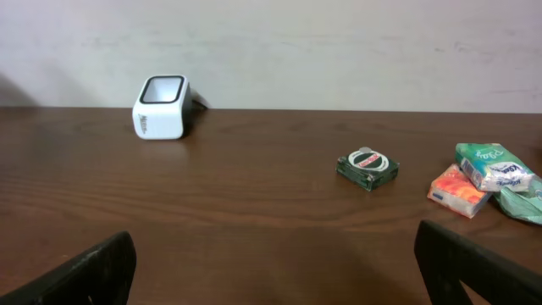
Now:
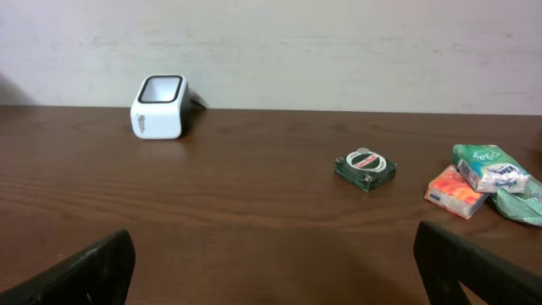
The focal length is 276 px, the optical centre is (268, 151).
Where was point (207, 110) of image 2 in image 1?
[208, 110]
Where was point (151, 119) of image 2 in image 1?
[152, 119]
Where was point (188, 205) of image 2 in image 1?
[190, 205]
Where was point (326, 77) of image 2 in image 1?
[328, 76]
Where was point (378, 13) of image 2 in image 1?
[379, 12]
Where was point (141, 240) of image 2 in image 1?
[143, 240]
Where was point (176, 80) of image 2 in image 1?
[178, 80]
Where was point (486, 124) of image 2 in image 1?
[489, 123]
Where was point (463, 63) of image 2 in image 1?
[465, 62]
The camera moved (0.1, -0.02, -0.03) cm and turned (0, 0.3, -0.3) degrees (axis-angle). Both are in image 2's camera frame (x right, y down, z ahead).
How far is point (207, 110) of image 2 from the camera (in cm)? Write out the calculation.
In image 1: (208, 110)
Lens distortion: small
With the camera's turn undone = (208, 110) rotated by (0, -0.3, 0.3) degrees = (207, 110)
Shift in x = 207 - 207 = 0 px, too small to triangulate
Depth ~ 62.8 cm
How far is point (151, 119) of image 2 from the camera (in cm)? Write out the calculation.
In image 1: (152, 119)
Lens distortion: small
With the camera's turn undone = (152, 119) rotated by (0, -0.3, 0.3) degrees = (150, 118)
Shift in x = 150 - 151 = -1 px, too small to triangulate
Depth ~ 48.2 cm
